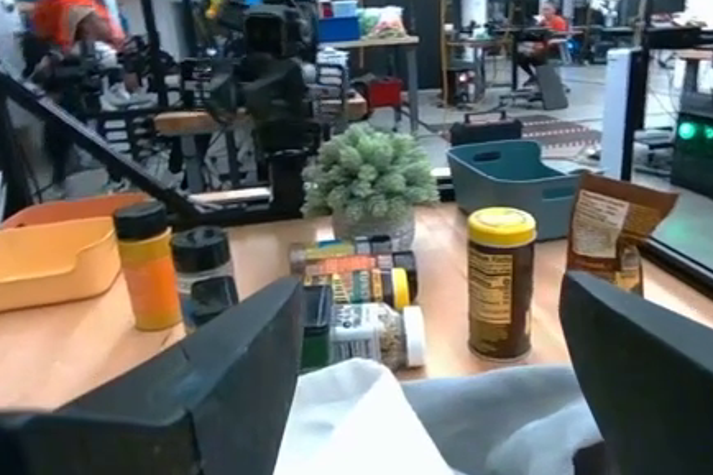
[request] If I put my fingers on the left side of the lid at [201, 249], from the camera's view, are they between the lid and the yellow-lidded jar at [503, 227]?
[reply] no
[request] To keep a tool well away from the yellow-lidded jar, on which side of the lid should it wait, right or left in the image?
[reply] left
